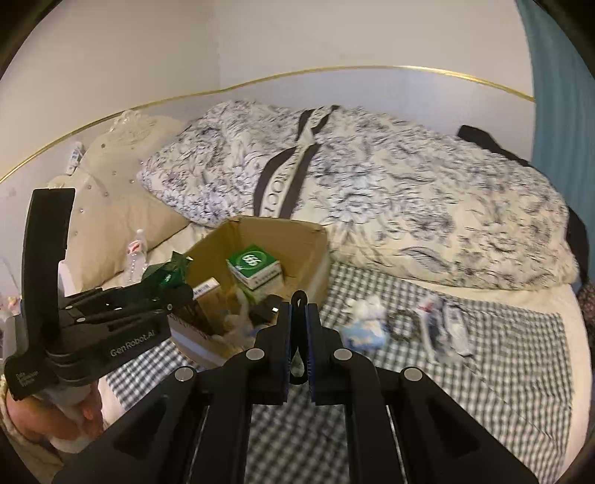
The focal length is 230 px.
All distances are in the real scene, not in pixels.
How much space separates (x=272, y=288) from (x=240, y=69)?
5.337ft

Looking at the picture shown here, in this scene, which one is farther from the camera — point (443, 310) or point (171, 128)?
point (171, 128)

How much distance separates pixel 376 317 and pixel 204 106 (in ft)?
5.657

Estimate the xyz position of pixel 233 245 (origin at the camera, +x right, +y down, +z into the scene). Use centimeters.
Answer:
(-13.8, -1.1, 48.8)

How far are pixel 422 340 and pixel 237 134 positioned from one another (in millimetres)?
780

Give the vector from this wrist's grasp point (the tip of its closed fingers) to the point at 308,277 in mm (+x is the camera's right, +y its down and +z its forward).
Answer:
(14, 1, 190)

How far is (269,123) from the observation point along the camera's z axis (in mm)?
875

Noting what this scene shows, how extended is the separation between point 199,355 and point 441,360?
1.246 ft

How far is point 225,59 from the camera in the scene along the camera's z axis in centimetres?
124.3

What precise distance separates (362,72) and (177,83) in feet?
3.960

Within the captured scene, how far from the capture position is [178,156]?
77.2 centimetres

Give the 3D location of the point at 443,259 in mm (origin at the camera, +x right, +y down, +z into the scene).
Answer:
(310, 20, 419)

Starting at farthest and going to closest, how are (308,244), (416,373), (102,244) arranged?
1. (102,244)
2. (308,244)
3. (416,373)

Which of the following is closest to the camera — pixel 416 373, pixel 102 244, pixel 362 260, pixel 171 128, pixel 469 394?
pixel 416 373

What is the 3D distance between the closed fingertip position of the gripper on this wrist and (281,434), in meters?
0.245

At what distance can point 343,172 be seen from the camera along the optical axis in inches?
22.08

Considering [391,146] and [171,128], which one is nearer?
[391,146]

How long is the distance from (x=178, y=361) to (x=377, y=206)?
20.37 inches

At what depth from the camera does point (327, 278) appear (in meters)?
0.420

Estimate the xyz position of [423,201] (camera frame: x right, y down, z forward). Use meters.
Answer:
(0.282, -0.108, 0.453)

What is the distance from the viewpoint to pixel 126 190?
0.981 m

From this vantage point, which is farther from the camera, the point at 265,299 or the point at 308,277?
the point at 265,299

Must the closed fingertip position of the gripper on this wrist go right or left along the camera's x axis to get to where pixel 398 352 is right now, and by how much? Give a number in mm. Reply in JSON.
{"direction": "right", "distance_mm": 168}

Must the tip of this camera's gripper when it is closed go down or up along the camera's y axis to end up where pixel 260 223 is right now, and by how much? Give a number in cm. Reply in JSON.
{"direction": "up", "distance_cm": 8.9}

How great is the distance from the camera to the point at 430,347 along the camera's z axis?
32.3 centimetres

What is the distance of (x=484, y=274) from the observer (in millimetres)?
380

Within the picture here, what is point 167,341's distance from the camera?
382 millimetres
